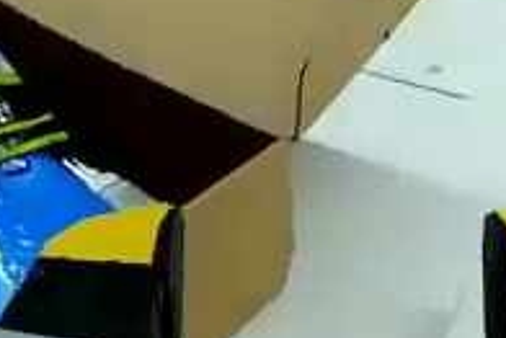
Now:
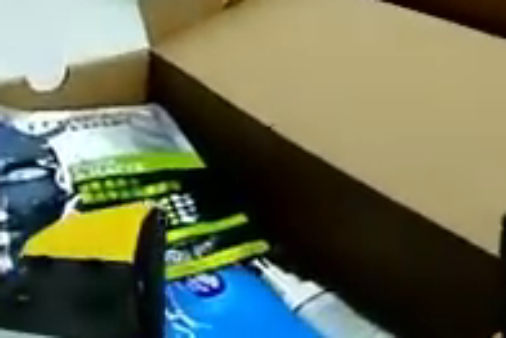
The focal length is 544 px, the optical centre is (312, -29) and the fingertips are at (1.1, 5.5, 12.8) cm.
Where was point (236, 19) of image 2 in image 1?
out of view
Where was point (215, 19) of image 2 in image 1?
out of view
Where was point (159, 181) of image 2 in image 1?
out of view
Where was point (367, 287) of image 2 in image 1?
[156, 168]
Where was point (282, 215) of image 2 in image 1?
[86, 112]
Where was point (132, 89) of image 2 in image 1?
out of view
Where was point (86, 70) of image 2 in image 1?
out of view
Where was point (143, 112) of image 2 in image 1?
out of view
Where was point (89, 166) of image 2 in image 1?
out of view
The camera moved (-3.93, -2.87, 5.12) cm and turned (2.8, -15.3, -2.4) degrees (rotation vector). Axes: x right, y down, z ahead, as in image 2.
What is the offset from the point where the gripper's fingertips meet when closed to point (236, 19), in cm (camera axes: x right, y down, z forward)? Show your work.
Match in image 1: out of view, so can't triangulate
Depth ~ 37.6 cm
Right of the camera = (x - centre x) * depth / focal length = (236 - 312) * 37.6 / 544 = -5.3 cm
Down from the camera = (y - centre y) * depth / focal length = (19 - (-29)) * 37.6 / 544 = 3.3 cm
Offset = (right, down, depth) - fingertips = (-5.3, 3.3, 37.6) - (1.1, 5.5, 12.8) = (-6.4, -2.2, 24.8) cm
If I closed now, would that point be between the fingertips? no
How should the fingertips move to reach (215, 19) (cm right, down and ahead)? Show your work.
Match in image 1: out of view, so can't triangulate
Depth ~ 38.0 cm
Right of the camera = (x - centre x) * depth / focal length = (215 - 312) * 38.0 / 544 = -6.8 cm
Down from the camera = (y - centre y) * depth / focal length = (19 - (-29)) * 38.0 / 544 = 3.4 cm
Offset = (right, down, depth) - fingertips = (-6.8, 3.4, 38.0) - (1.1, 5.5, 12.8) = (-7.9, -2.1, 25.2) cm
If I closed now, would that point be between the fingertips? no
